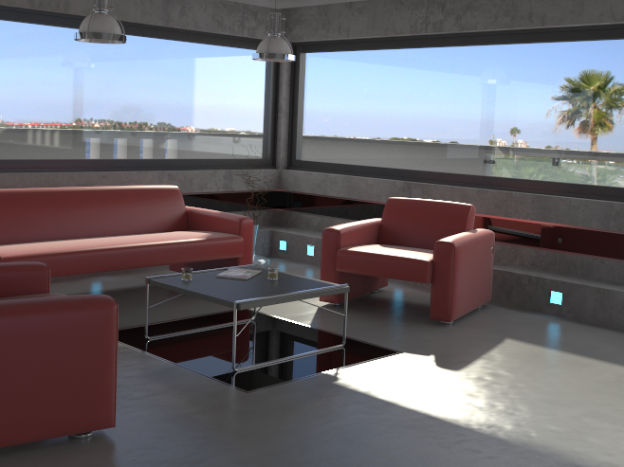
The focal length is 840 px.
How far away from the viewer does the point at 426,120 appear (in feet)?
28.4

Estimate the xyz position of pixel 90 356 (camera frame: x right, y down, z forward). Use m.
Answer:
(-1.03, 0.57, 3.89)

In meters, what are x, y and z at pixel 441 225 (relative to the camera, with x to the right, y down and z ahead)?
(1.12, -0.07, 7.31)

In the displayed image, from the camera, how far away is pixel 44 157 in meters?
7.90

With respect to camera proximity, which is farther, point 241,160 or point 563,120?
point 241,160

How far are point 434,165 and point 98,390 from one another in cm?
538

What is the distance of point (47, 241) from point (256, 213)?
338cm

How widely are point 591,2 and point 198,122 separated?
166 inches

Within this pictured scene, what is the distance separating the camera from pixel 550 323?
6854mm

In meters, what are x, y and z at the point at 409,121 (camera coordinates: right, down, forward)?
(1.02, -1.17, 8.80)

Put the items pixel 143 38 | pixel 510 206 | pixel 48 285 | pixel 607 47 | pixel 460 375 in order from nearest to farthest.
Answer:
pixel 48 285 < pixel 460 375 < pixel 607 47 < pixel 510 206 < pixel 143 38

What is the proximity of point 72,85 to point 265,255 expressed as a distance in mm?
2859

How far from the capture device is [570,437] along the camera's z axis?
14.2 ft

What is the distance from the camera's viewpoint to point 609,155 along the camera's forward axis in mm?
7336

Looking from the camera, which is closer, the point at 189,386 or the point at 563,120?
the point at 189,386

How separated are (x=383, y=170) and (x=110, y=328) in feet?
18.0

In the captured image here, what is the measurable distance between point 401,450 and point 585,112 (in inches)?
176

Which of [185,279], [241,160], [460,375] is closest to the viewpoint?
[460,375]

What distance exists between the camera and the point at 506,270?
24.6 feet

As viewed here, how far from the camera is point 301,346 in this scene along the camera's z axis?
19.1 ft

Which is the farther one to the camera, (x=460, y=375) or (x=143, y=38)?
(x=143, y=38)

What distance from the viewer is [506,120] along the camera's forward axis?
800cm

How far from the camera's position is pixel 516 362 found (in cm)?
567
